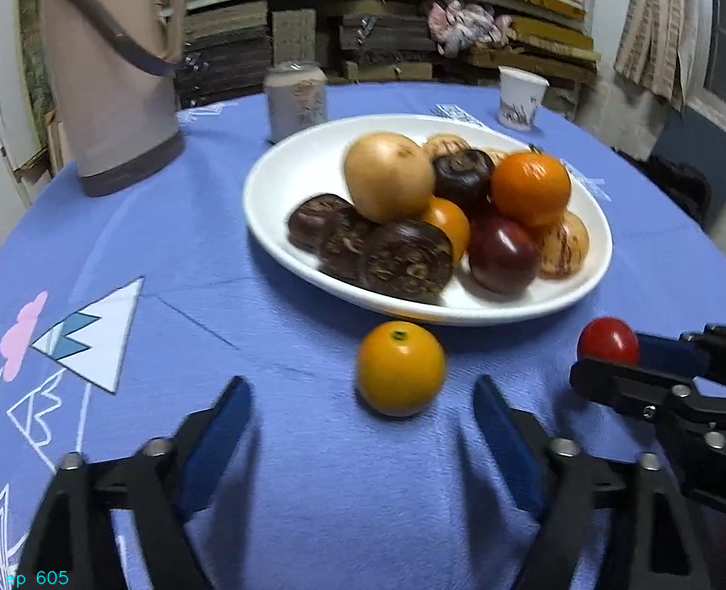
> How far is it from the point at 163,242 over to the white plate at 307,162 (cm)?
13.3
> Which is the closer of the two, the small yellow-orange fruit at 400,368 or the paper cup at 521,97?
small yellow-orange fruit
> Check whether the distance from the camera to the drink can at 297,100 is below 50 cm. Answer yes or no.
yes
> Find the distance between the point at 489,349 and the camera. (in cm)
16.0
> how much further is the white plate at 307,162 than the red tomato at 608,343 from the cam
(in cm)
15.1
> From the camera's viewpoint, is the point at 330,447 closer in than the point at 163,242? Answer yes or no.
yes
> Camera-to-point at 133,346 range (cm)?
15.7
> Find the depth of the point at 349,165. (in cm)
14.2
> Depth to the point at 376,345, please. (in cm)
12.3
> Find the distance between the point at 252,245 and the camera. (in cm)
21.1
